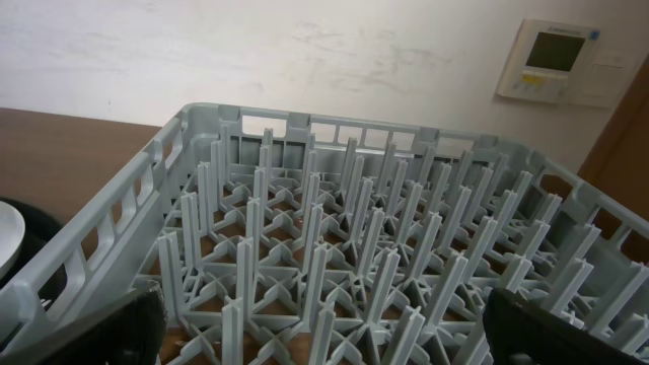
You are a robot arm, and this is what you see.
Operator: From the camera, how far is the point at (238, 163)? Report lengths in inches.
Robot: 19.1 inches.
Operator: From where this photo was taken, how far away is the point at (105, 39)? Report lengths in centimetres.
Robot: 53.5 centimetres.
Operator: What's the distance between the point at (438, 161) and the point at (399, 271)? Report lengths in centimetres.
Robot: 21.8 centimetres.
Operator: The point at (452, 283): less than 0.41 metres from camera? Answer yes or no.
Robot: Yes.
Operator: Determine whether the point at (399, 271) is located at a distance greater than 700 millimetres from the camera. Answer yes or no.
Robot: No.
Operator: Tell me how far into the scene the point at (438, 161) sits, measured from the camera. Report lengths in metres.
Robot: 0.494 metres.
